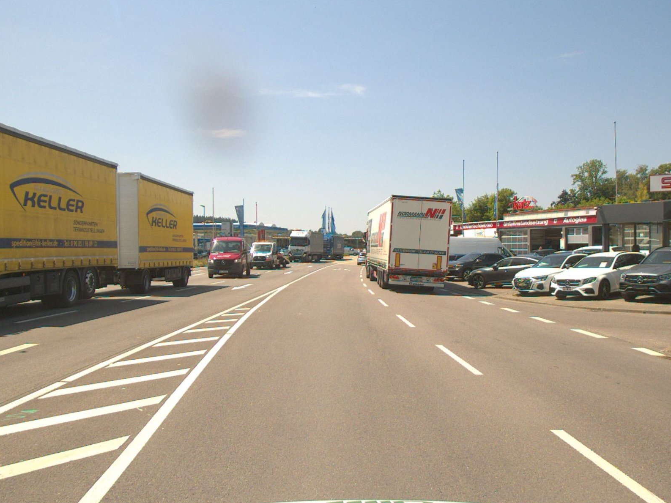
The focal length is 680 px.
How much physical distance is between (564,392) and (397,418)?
2586 millimetres

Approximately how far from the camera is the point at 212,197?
241 ft

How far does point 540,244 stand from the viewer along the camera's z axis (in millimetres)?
78494

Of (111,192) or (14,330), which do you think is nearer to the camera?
(14,330)

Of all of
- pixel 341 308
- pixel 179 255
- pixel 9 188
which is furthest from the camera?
pixel 179 255

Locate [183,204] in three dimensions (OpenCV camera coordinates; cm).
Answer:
(-647, -191, 2920)

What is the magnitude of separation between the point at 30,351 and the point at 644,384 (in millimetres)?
8859

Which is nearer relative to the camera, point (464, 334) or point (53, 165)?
point (464, 334)

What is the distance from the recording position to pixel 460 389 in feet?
26.8

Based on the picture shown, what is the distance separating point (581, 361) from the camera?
10.4 meters

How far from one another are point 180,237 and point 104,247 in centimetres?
831

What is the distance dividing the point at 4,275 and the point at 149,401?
8967 millimetres

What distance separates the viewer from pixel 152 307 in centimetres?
1897

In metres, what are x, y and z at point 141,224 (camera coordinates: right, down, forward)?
(-6.70, -0.88, 23.61)

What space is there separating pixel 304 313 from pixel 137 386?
1034cm

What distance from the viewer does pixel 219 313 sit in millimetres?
17224

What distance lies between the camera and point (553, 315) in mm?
18754

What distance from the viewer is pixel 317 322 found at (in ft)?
51.7

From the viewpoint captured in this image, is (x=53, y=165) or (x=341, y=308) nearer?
(x=53, y=165)

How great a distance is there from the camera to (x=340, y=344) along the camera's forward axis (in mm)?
12055

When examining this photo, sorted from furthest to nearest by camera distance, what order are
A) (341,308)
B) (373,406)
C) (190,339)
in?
1. (341,308)
2. (190,339)
3. (373,406)

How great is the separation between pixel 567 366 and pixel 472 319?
293 inches

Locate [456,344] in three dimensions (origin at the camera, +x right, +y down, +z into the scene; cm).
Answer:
(220, 161, 1244)
